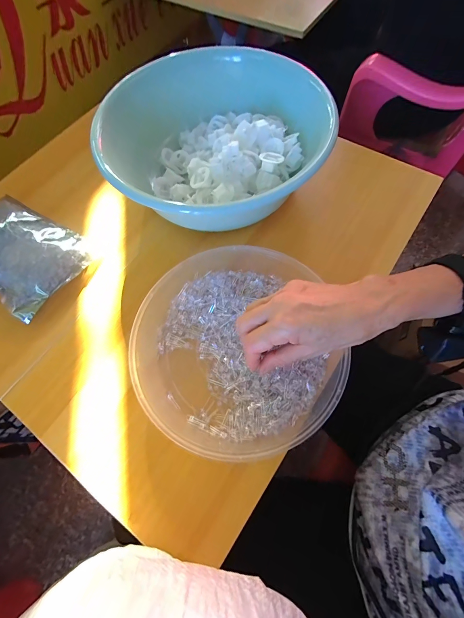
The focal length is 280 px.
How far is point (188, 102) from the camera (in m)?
0.351
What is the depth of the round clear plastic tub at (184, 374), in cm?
32.2
